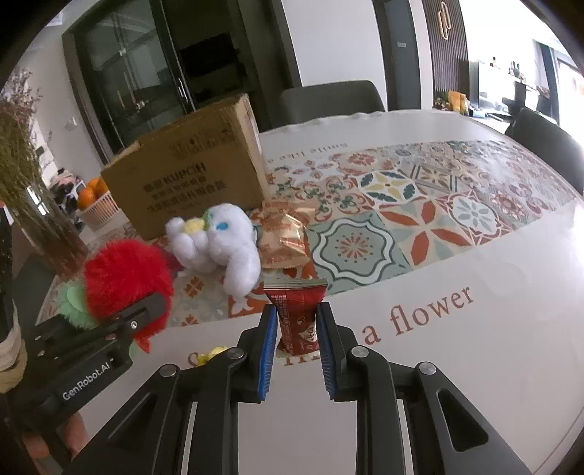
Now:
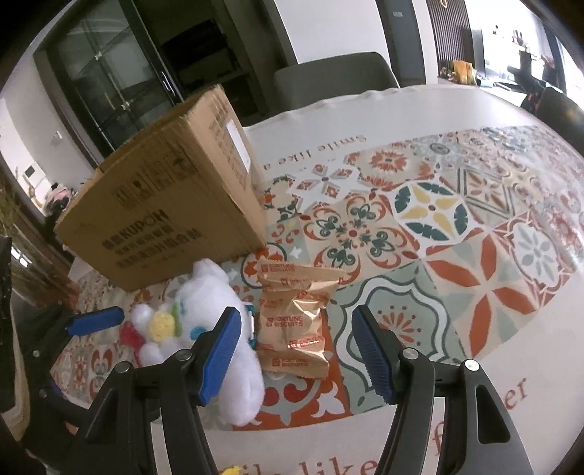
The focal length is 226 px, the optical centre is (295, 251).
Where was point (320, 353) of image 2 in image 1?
[301, 251]
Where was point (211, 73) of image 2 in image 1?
[219, 86]
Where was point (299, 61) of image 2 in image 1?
[303, 84]
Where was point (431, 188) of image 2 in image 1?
[389, 175]
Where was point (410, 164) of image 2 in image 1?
[377, 161]
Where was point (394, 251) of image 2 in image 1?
[356, 206]
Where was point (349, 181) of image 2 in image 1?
[330, 170]
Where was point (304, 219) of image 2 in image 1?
[295, 189]
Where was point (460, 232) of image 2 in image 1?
[407, 198]
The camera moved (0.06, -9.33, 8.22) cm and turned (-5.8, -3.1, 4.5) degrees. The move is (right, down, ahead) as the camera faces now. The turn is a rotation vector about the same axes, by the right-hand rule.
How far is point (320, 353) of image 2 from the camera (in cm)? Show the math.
Match in image 1: (301, 251)
Lens distortion: too large to triangulate
Depth by eye: about 13.9 cm
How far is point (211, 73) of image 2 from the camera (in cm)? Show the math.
Match in image 1: (219, 86)
Lens distortion: too large to triangulate
Depth by eye: about 219.9 cm
